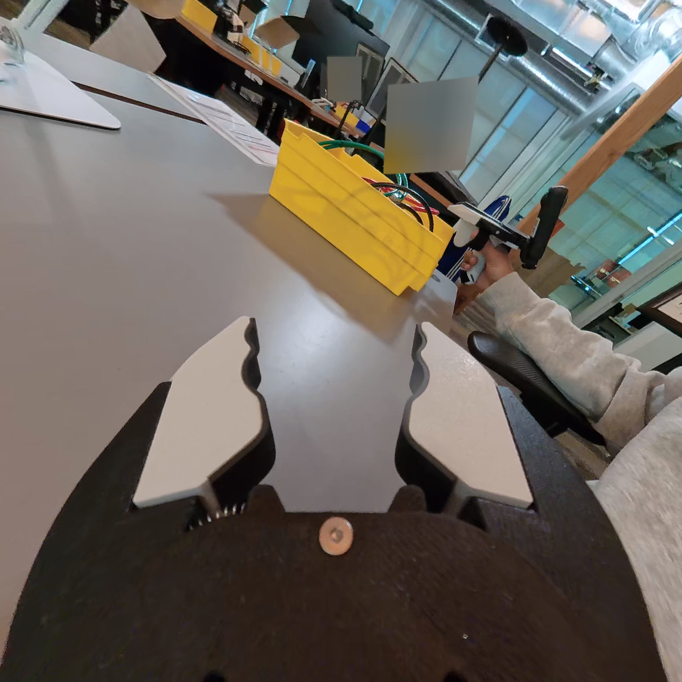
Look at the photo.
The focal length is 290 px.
> What depth does the camera see the point at (484, 30) at (m)? Leave out the unit.
4.51
> What depth does the camera see the point at (593, 39) at (m)? Leave out the unit.
3.48
> What depth does the camera see the point at (246, 273) at (m)? Leave out the unit.
0.28
> What depth does the camera see the point at (572, 391) at (m)? Leave out the unit.
0.38
> What depth does the camera see the point at (631, 198) at (m)? Leave out the unit.
4.75
